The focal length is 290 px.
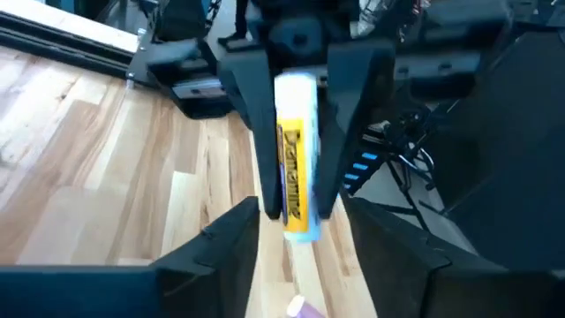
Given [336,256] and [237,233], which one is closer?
[237,233]

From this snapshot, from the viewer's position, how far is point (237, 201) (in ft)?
1.468

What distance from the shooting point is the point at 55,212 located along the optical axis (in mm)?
325

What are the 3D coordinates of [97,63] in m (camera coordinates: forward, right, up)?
(0.512, -0.338, 0.178)

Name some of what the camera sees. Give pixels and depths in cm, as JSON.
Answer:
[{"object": "small bottle", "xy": [294, 168], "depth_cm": 12.9}]

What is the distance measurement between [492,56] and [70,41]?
2.141 ft

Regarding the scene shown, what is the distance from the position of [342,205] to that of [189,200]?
0.934 feet

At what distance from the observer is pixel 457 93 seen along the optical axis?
152 millimetres

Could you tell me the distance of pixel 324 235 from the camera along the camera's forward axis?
47.6 cm

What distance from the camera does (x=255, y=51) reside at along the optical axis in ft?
0.482

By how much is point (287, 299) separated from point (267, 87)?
0.316 meters

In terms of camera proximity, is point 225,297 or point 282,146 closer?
point 225,297

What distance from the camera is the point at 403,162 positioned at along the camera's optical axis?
2.448m

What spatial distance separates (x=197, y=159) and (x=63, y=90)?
238 millimetres

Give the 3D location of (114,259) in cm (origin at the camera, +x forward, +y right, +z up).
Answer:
(31.7, -19.0, -10.9)

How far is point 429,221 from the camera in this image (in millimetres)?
2123

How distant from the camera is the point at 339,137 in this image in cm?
13.2

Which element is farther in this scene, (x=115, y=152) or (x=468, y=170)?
(x=468, y=170)
